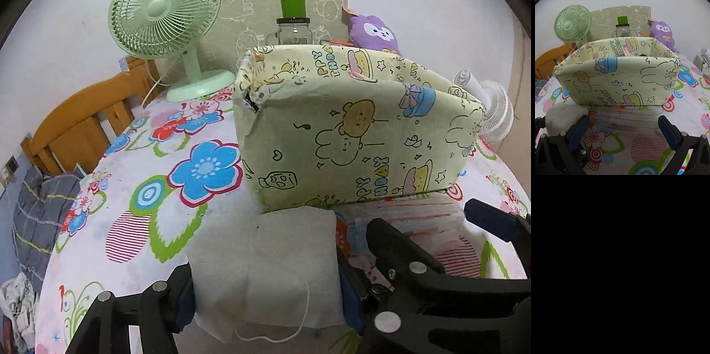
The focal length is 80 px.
lens-to-fabric bin near (621, 80) distance ... 10.8 cm.
point (563, 134) z distance from camera ... 5.9 cm.
point (614, 33) camera distance ... 46.6 cm.
lens-to-point (650, 27) distance ... 42.1 cm.
nearest to cam (point (605, 59)|point (637, 27)) ... Point (605, 59).
measured distance point (605, 59) to the fabric bin near (621, 80) ... 3.5 cm.
point (558, 78) vs point (690, 77) nearer ... Point (558, 78).
Euclidean distance point (614, 33) to point (637, 27) ... 15.5 cm.
